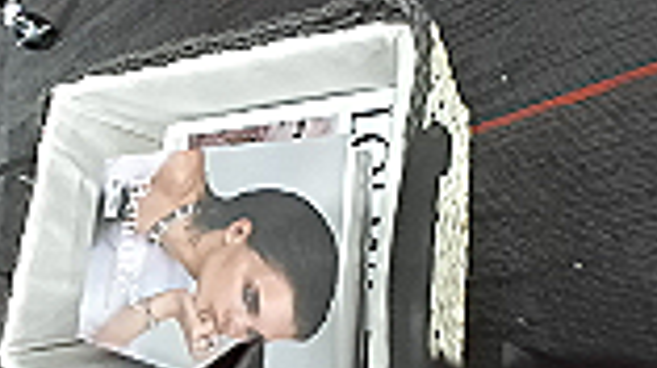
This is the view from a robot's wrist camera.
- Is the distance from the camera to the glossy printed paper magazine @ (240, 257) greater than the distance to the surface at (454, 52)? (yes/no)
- No
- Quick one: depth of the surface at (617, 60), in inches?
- Approx. 11.6 inches
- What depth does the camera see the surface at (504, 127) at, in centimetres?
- Approx. 32.4 centimetres
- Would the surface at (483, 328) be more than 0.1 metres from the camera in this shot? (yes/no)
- Yes
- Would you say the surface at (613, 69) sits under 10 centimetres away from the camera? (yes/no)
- No
